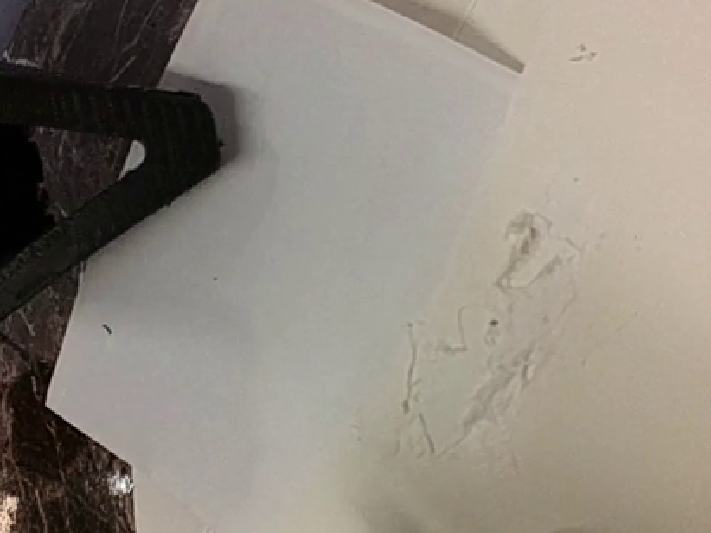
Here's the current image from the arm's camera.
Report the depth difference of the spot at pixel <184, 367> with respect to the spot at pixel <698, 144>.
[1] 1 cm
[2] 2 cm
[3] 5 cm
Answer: 3
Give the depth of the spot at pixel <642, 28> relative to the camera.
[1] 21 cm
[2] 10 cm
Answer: 2
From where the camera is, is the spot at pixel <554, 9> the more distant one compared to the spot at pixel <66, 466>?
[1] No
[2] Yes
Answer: 1
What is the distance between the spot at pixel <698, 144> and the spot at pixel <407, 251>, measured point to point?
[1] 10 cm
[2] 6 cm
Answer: 2
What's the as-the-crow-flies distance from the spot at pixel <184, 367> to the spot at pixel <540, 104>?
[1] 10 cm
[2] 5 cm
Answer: 1
